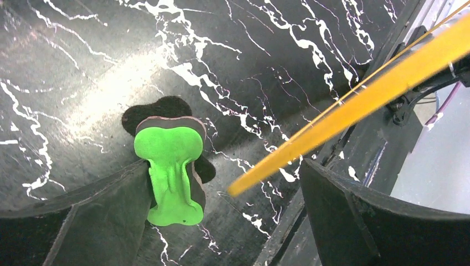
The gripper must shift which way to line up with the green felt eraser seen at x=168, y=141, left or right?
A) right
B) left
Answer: B
